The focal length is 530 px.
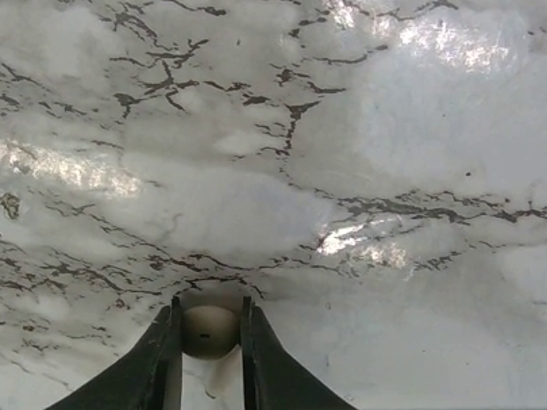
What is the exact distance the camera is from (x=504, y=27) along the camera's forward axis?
0.127 meters

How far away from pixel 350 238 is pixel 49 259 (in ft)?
0.271

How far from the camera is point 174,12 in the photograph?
0.123 meters

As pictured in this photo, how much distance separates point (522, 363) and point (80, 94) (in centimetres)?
14.4

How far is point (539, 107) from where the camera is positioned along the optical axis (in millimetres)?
133

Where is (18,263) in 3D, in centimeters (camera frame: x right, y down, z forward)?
(-7.1, 1.6, 14.2)

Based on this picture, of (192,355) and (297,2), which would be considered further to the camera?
(192,355)

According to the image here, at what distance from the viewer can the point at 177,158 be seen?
0.134 m

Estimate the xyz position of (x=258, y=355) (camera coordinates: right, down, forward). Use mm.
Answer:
(-3, 30, 103)

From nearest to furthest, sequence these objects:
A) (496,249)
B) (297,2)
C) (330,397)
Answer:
(330,397) → (297,2) → (496,249)

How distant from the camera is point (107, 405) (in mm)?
77

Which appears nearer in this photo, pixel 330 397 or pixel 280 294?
pixel 330 397

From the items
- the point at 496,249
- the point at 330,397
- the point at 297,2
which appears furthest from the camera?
the point at 496,249

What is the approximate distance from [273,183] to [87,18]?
0.059 m

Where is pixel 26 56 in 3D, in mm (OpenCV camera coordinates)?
(-59, -35, 125)

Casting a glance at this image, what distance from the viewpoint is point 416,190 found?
5.48 inches

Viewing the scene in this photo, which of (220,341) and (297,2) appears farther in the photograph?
(220,341)

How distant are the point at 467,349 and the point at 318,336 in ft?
0.145

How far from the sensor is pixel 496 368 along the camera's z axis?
158 mm

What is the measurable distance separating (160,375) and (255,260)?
0.055 meters

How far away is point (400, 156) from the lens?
13.6cm

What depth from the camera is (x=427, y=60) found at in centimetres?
12.9

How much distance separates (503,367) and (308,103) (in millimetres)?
98
